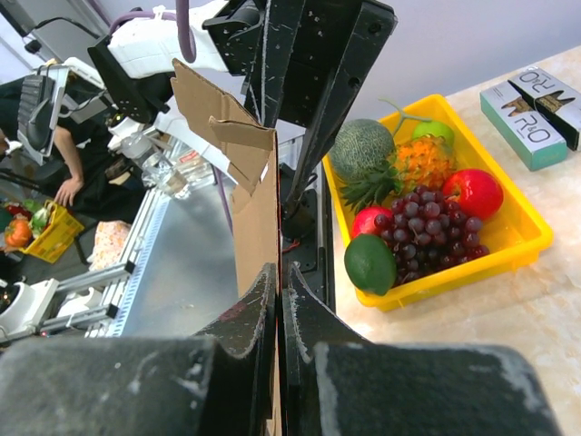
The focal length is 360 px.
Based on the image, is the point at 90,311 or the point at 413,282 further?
the point at 90,311

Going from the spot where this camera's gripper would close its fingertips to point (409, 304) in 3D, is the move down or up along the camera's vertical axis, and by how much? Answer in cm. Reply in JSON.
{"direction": "down", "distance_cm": 9.9}

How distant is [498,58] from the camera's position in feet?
2.39

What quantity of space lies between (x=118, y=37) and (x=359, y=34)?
352 mm

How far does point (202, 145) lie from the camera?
1.783ft

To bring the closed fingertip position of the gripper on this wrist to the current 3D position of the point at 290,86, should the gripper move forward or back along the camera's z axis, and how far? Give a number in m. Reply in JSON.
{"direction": "forward", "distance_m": 0.106}

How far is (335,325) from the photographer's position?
84 mm

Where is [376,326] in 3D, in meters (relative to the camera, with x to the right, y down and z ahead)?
(0.124, 0.152, 0.511)

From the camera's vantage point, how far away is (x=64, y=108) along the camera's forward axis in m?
0.84

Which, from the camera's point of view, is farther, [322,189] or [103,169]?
[103,169]

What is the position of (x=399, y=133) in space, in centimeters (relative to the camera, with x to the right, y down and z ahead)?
(21.2, -16.9, 68.8)

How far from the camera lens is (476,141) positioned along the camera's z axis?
21.56 inches

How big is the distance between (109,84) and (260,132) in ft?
1.36

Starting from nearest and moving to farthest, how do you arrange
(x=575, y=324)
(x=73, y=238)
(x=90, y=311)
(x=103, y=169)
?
(x=575, y=324) → (x=90, y=311) → (x=103, y=169) → (x=73, y=238)

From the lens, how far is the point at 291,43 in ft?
0.69

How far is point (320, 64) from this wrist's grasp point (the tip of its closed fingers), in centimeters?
15.5

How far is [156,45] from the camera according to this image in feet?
1.34

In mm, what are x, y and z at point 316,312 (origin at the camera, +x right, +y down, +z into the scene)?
(7, 24, 92)

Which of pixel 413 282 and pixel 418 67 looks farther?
pixel 418 67

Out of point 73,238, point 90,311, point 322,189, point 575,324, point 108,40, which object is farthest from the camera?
point 73,238

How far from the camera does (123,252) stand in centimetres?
95.8

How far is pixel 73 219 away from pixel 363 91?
10.295 feet

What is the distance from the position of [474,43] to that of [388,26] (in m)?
0.64

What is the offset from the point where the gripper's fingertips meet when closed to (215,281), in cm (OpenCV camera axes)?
(-14.8, 10.2, 57.2)

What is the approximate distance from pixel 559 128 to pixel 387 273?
1.209 ft

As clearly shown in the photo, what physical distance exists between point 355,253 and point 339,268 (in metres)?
0.14

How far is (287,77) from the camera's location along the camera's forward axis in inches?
9.87
